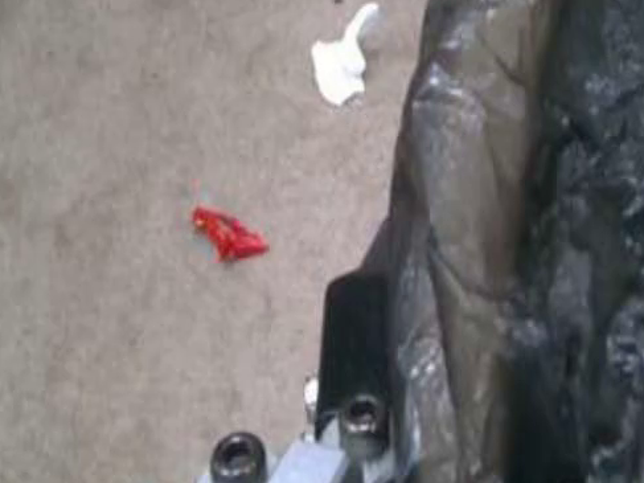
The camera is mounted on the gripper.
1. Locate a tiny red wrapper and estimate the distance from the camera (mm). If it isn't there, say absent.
column 229, row 233, 697mm
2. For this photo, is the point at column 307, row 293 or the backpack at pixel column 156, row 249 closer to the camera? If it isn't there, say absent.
absent
